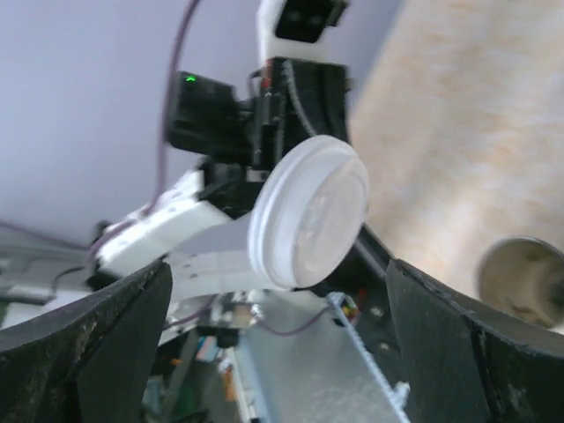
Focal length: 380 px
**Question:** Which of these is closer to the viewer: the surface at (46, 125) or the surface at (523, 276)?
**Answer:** surface at (523, 276)

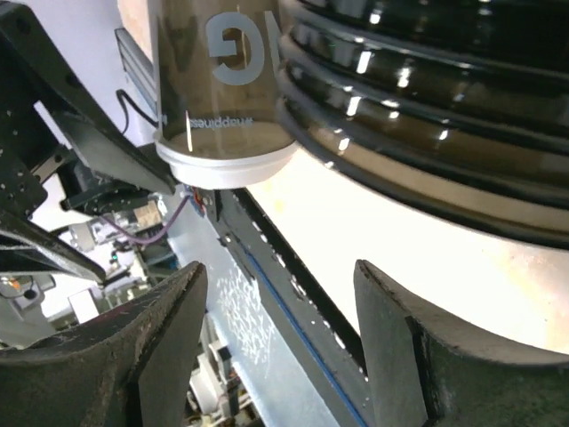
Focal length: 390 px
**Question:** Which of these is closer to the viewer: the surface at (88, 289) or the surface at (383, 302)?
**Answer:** surface at (383, 302)

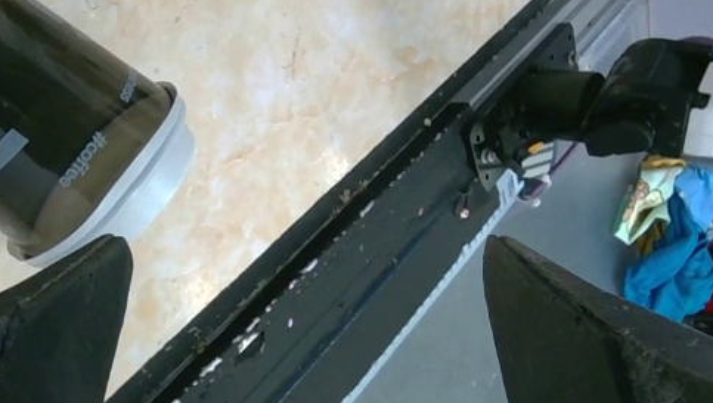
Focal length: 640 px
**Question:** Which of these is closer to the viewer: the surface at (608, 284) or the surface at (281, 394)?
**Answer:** surface at (281, 394)

